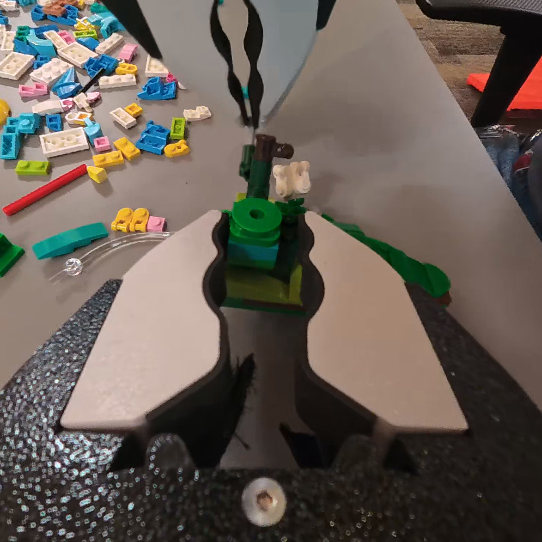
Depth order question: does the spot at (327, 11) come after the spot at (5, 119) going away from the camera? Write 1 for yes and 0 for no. 0
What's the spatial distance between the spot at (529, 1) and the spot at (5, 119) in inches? 20.9 inches
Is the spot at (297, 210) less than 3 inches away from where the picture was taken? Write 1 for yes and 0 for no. 0
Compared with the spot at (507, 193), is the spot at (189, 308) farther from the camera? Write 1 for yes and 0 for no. 0
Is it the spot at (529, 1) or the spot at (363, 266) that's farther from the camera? the spot at (529, 1)
